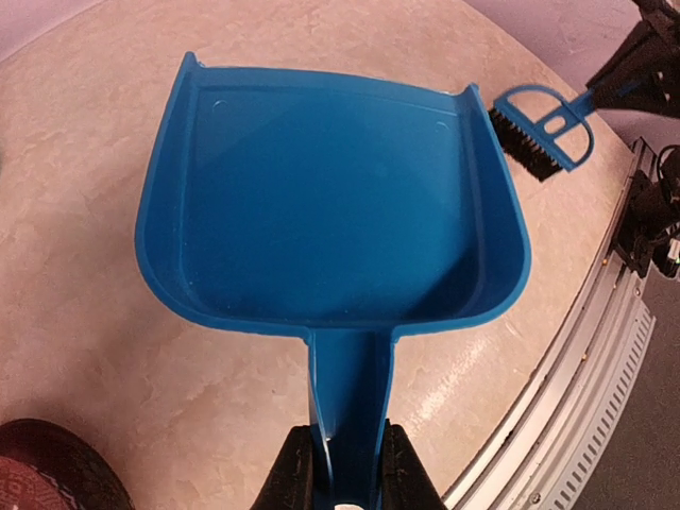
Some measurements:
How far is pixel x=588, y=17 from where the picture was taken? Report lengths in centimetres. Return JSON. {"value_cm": 43.6}
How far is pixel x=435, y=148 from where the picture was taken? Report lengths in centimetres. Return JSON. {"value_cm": 13.6}
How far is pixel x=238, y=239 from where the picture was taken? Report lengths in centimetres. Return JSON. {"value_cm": 11.4}
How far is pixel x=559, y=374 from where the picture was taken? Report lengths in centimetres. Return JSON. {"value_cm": 30.4}
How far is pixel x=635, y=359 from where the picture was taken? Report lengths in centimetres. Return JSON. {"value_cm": 32.5}
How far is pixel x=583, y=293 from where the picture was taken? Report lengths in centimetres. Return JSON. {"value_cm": 34.4}
